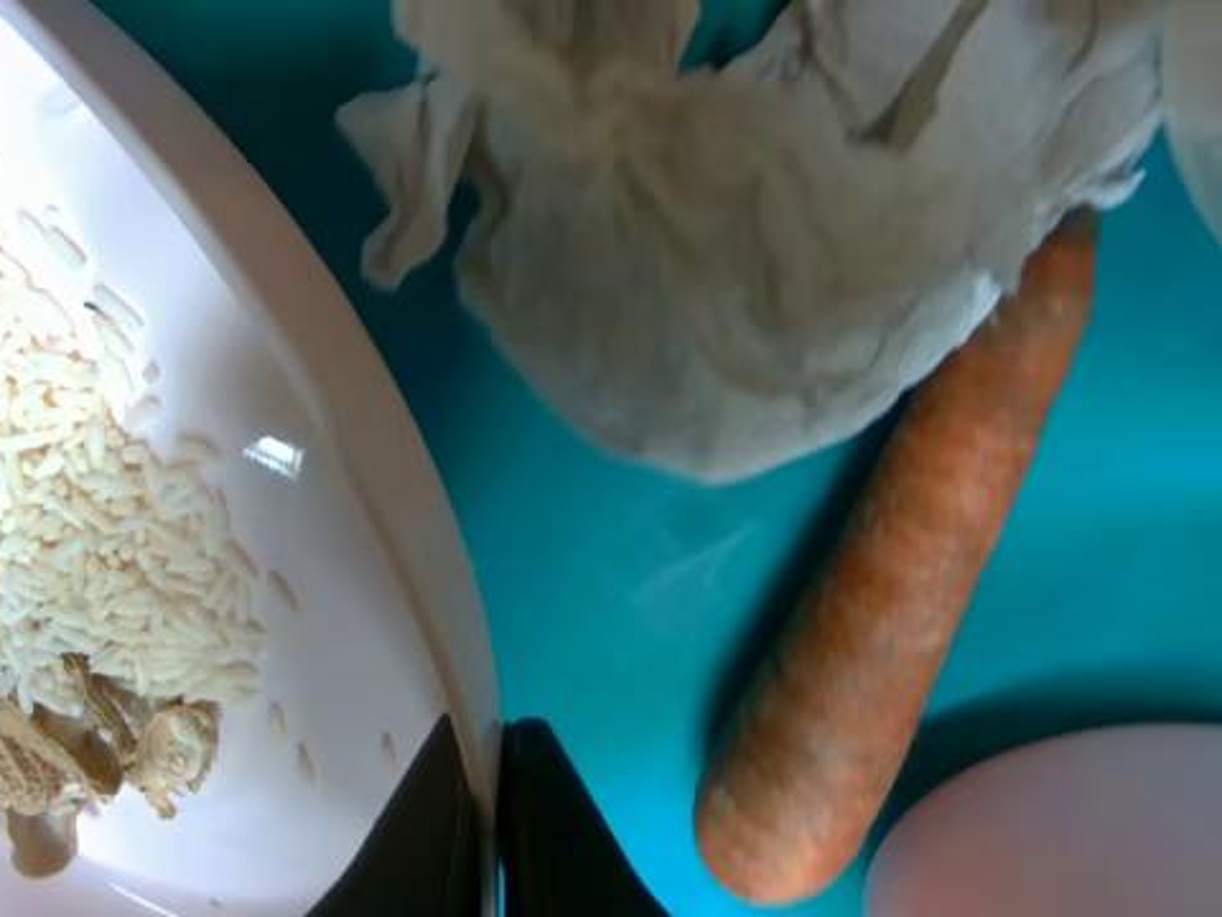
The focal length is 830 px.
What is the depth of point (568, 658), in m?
0.164
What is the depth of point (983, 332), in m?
0.104
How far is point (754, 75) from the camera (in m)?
0.085
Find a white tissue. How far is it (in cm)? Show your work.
Position in the image: (759, 227)
Edge pixels: (751, 52), (751, 472)
Size in the image = 472 - 52 = 420 px
True size ≈ 4.7 cm
Distance from the camera = focal length * true size / size in the image = 830 * 4.7 / 420 = 9.3 cm
